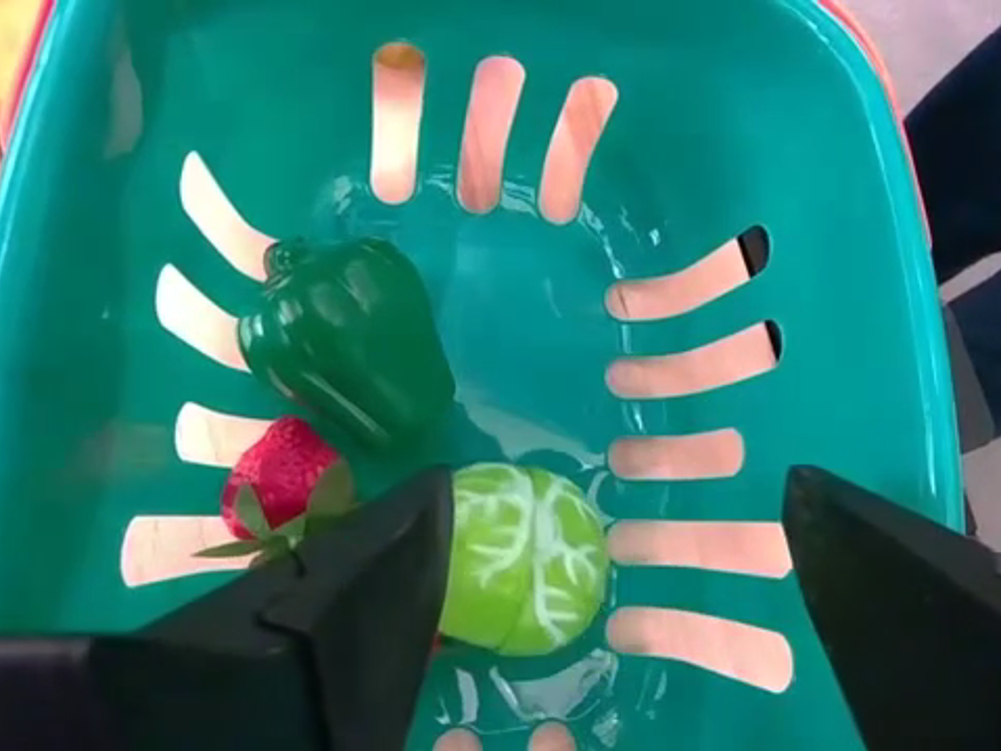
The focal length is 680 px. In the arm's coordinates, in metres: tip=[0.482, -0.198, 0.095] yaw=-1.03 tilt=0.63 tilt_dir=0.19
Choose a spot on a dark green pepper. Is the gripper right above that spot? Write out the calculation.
Dark green pepper: at (341, 344)
Spot straight below the gripper: (565, 515)
Offset right in the image ~ -0.053 m
Offset up in the image ~ 0.041 m
Image right, in the arm's axes = (cos(yaw), sin(yaw)) = (cos(-1.03), sin(-1.03)) = (0.515, -0.857)
Image up, in the arm's axes = (-sin(yaw), cos(yaw)) = (0.857, 0.515)
Move = offset right * image right + offset up * image up = -0.053 * (0.515, -0.857) + 0.041 * (0.857, 0.515) = (0.008, 0.067) m
Goal = tip + move = (0.482, -0.198) + (0.008, 0.067) = (0.490, -0.131) m
Distance to move = sqrt(0.008**2 + 0.067**2) = 0.067 m
Lined up (within 0.02 m)? 0.067 >= 0.02, so no
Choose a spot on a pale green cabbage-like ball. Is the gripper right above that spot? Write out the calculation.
Pale green cabbage-like ball: at (527, 586)
Spot straight below the gripper: (565, 515)
Offset right in the image ~ -0.008 m
Offset up in the image ~ -0.016 m
Image right, in the arm's axes = (cos(yaw), sin(yaw)) = (cos(-1.03), sin(-1.03)) = (0.515, -0.857)
Image up, in the arm's axes = (-sin(yaw), cos(yaw)) = (0.857, 0.515)
Move = offset right * image right + offset up * image up = -0.008 * (0.515, -0.857) + (-0.016) * (0.857, 0.515) = (-0.018, -0.001) m
Goal = tip + move = (0.482, -0.198) + (-0.018, -0.001) = (0.464, -0.199) m
Distance to move = sqrt((-0.018)**2 + (-0.001)**2) = 0.018 m
Lined up (within 0.02 m)? 0.018 < 0.02, so yes
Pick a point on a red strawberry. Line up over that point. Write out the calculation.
Red strawberry: at (285, 461)
Spot straight below the gripper: (565, 515)
Offset right in the image ~ -0.065 m
Offset up in the image ~ 0.014 m
Image right, in the arm's axes = (cos(yaw), sin(yaw)) = (cos(-1.03), sin(-1.03)) = (0.515, -0.857)
Image up, in the arm's axes = (-sin(yaw), cos(yaw)) = (0.857, 0.515)
Move = offset right * image right + offset up * image up = -0.065 * (0.515, -0.857) + 0.014 * (0.857, 0.515) = (-0.021, 0.063) m
Goal = tip + move = (0.482, -0.198) + (-0.021, 0.063) = (0.461, -0.135) m
Distance to move = sqrt((-0.021)**2 + 0.063**2) = 0.066 m
Lined up before the move (within 0.02 m)? 0.066 >= 0.02, so no
